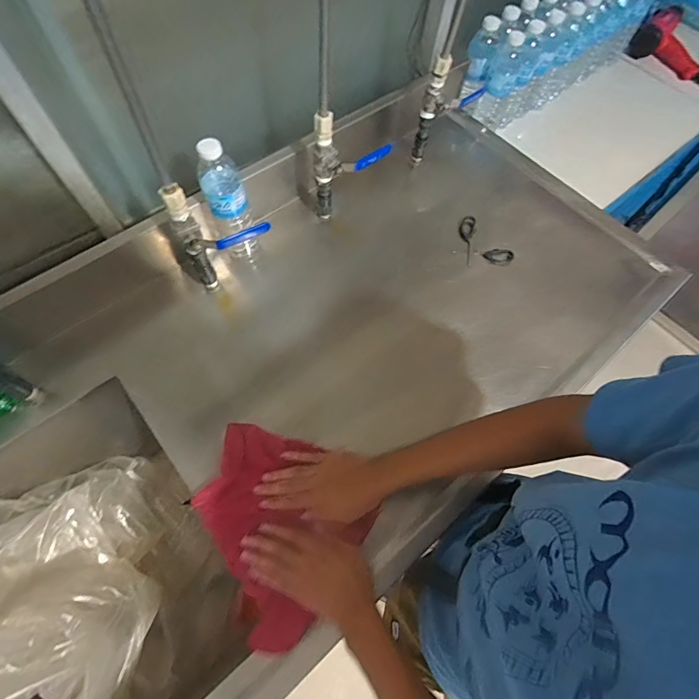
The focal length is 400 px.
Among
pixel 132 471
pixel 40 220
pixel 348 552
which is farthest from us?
pixel 132 471

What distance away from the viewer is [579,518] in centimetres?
30.3

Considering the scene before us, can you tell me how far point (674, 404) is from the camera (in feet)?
0.961

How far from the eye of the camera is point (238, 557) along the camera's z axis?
1.710ft

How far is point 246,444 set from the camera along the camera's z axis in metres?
0.567

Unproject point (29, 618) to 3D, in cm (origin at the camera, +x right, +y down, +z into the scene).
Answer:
(-41.4, 34.8, 52.0)

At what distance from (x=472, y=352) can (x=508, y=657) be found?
44.5 cm

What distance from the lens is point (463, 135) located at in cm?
91.6

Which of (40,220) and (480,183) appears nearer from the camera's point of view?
(40,220)

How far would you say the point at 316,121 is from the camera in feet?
1.925

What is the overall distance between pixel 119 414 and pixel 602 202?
1787 millimetres

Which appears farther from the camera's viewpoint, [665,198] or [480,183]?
[665,198]

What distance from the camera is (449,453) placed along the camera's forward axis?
483 mm

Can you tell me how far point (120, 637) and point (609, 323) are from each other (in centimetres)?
91.5

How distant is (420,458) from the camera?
507 millimetres

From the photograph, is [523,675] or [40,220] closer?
[523,675]

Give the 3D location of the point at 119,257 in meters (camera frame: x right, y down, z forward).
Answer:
(-0.374, -0.149, 0.653)

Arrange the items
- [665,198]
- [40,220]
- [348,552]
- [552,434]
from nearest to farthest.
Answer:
[552,434] → [348,552] → [40,220] → [665,198]

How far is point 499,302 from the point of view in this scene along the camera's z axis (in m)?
0.719

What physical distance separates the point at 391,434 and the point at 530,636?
1.219 ft

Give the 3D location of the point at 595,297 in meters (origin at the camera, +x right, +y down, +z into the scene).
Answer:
(0.450, -0.094, 0.734)

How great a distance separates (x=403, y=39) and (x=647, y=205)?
1.020m

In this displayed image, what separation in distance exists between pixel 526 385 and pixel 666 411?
0.347 metres
